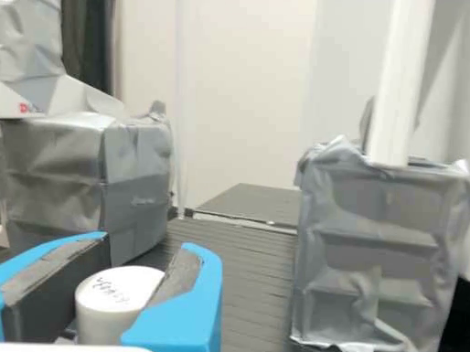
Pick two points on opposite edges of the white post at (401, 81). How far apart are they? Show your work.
Physical span ≈ 2.0 cm
Edges: (381, 78), (419, 85)
Span in pixels = √((419 − 381)² + (85 − 78)²) = 39 px
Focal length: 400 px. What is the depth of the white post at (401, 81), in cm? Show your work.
Distance from the camera = focal length × physical span ÷ span in pixels = 400 × 2.0 ÷ 39 = 20.5 cm
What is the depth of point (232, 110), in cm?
119.1
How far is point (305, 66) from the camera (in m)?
1.112
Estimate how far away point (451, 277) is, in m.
0.223
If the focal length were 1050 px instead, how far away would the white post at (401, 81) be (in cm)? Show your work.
Distance from the camera = focal length × physical span ÷ span in pixels = 1050 × 2.0 ÷ 39 = 53.8 cm
